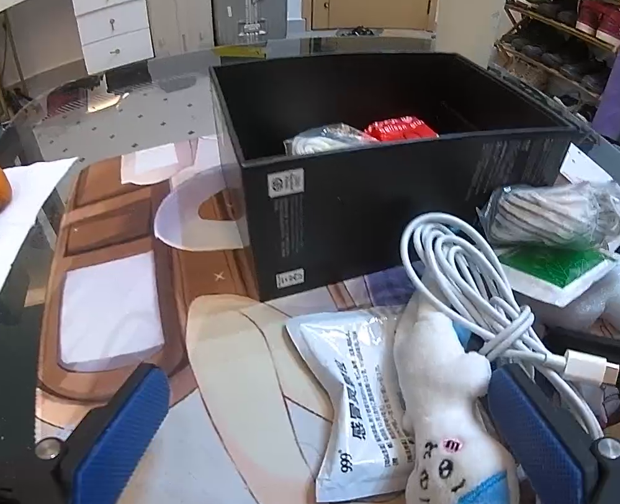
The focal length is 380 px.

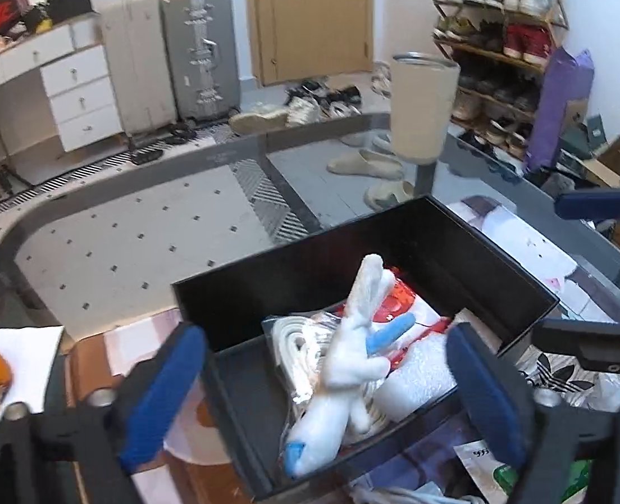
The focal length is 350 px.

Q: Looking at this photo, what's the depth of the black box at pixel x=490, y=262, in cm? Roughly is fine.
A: 19 cm.
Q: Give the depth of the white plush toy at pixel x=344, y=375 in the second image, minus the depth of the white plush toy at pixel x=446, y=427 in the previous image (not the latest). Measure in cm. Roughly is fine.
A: 5 cm.
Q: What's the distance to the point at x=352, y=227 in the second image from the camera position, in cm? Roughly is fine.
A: 21 cm.
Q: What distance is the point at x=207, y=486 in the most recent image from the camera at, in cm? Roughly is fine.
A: 16 cm.
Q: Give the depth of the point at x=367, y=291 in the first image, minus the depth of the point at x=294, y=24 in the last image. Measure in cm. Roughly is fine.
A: -176 cm.
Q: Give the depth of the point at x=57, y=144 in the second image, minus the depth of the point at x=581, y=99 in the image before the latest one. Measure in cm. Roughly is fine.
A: 40 cm.
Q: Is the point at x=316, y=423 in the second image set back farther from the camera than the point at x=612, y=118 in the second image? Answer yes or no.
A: No.
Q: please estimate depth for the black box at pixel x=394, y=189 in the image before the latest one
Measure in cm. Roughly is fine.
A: 15 cm.
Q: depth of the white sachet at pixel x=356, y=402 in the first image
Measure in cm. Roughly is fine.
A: 13 cm.
